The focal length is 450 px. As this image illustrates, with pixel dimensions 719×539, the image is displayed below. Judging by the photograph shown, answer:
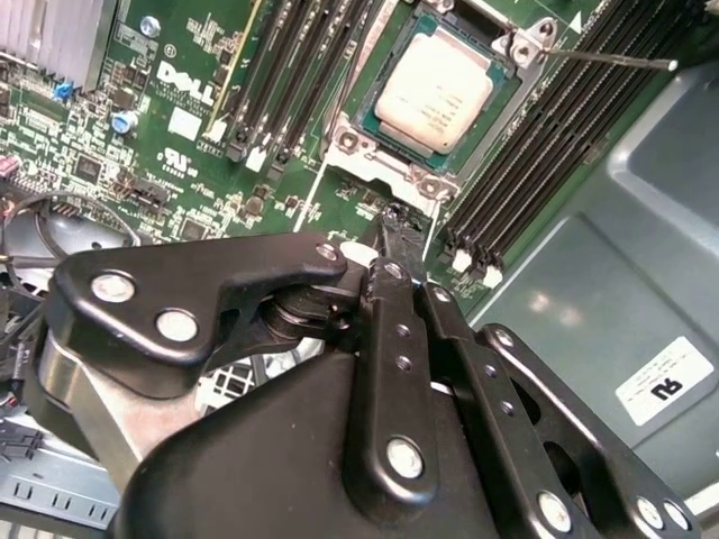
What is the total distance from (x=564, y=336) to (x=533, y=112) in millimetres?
104

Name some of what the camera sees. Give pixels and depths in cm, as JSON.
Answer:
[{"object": "green circuit board", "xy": [169, 146], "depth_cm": 21.6}, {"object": "thin metal lever", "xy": [612, 56], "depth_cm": 14.9}, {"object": "cpu cover", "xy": [396, 166], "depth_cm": 21.5}]

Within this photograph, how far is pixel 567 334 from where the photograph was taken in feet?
0.63

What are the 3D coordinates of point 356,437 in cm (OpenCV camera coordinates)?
(0.0, 2.5, 6.6)

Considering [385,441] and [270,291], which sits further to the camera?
[270,291]

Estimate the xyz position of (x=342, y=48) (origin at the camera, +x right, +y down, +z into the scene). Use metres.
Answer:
(-0.007, -0.095, 0.192)

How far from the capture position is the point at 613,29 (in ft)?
0.62

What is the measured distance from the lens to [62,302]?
2.54 inches

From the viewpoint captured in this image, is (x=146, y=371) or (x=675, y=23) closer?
(x=146, y=371)

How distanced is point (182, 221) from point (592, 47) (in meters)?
0.21

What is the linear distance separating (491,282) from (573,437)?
14.2 centimetres

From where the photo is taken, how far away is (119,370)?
0.07 meters

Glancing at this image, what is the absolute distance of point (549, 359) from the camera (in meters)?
0.20

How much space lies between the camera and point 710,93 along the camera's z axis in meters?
0.18

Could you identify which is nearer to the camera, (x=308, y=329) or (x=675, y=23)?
(x=308, y=329)

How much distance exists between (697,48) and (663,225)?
0.09m

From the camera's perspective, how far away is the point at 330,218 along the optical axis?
0.24m

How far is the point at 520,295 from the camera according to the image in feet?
0.77
